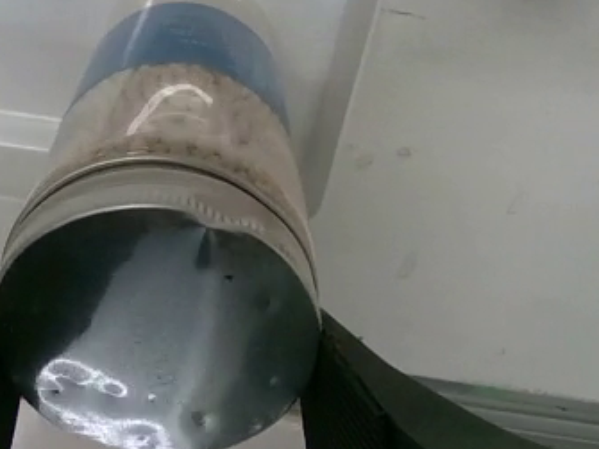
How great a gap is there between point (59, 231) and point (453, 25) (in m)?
0.186

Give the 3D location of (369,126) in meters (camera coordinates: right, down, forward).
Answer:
(0.025, -0.036, 0.268)

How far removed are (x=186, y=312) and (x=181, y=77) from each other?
5.7 centimetres

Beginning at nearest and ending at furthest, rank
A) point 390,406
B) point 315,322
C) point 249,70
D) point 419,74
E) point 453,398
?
1. point 390,406
2. point 315,322
3. point 249,70
4. point 419,74
5. point 453,398

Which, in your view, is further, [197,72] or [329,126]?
[329,126]

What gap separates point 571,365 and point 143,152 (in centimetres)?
27.6

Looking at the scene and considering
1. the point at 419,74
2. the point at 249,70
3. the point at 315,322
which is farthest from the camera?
the point at 419,74

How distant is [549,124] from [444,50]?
0.051m

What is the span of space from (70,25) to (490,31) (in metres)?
0.144

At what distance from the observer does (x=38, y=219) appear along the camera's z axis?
0.107 meters

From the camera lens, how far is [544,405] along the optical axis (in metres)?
0.353

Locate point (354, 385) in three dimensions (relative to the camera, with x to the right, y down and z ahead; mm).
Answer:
(8, 23, 103)

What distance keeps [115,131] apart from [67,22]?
0.427ft

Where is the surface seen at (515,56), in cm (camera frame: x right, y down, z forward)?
(7.4, -5.9, 26.0)

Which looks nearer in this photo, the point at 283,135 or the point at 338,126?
the point at 283,135

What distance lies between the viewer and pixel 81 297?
109 mm

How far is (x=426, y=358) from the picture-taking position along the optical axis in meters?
0.328

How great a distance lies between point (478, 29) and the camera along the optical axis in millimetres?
253

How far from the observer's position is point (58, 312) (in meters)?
0.110

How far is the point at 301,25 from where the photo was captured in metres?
0.243

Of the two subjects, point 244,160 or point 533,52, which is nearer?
point 244,160

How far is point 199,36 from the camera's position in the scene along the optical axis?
17.2 cm

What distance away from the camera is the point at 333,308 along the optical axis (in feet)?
1.014
